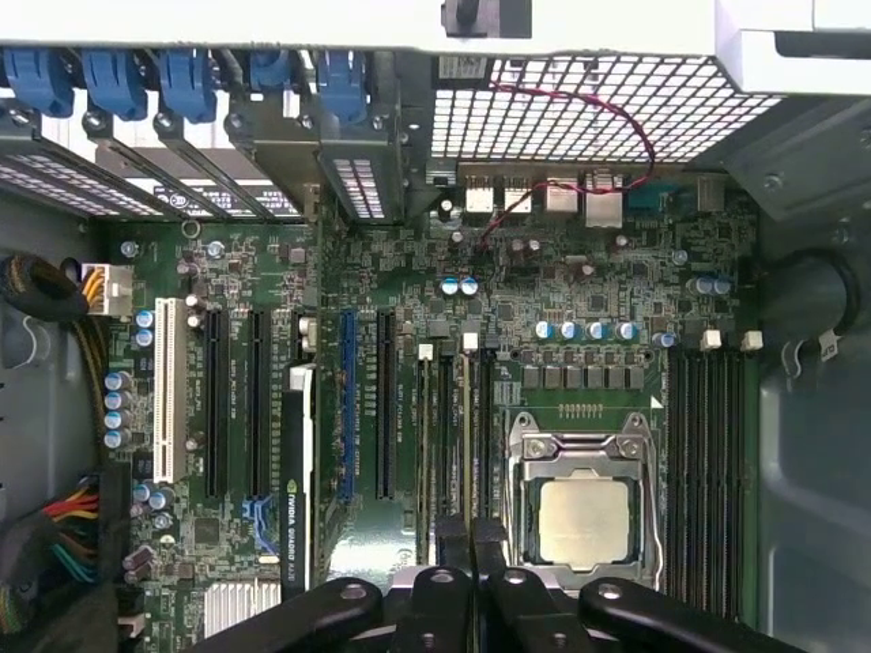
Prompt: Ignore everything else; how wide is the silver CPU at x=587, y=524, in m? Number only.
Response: 0.044

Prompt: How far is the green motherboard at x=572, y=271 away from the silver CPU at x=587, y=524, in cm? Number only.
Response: 12.3

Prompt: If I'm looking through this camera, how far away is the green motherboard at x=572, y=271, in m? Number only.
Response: 0.267

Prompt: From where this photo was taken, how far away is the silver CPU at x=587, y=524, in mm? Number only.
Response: 258

